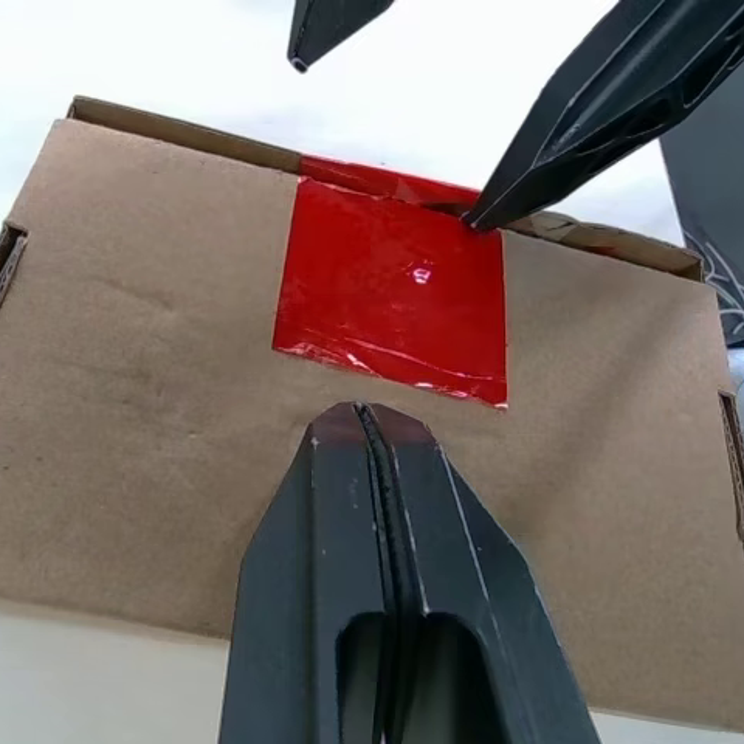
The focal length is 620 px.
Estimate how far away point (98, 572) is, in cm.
8.4
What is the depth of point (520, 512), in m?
0.10
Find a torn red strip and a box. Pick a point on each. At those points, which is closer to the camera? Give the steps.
Torn red strip: pixel (391, 293), depth ≈ 11.6 cm
Box: pixel (92, 461), depth ≈ 9.1 cm
Compare the depths: 9.1 < 11.6
Closer to the camera: box
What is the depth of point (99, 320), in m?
0.10
